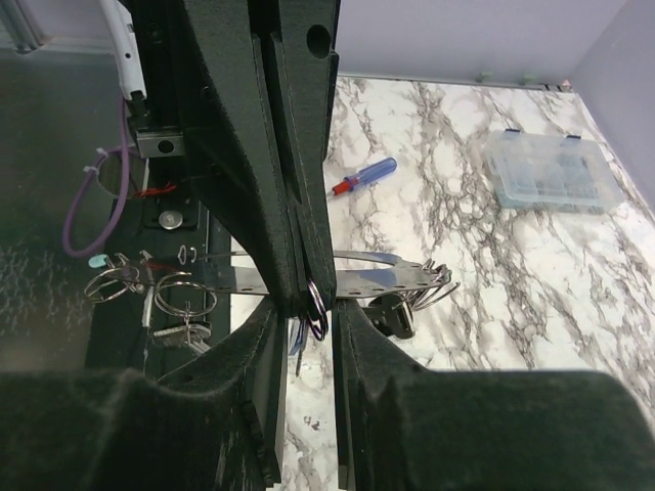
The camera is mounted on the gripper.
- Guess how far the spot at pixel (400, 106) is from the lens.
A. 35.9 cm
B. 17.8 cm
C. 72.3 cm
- C
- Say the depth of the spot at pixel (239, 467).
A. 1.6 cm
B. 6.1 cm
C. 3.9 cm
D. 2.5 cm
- B
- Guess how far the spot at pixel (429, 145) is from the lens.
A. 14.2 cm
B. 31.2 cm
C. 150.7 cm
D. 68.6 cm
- D
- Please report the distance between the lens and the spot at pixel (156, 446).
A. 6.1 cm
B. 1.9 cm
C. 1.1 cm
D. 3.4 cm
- D
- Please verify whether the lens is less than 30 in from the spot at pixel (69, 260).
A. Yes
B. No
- A
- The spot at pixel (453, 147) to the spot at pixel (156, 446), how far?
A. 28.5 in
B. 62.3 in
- A
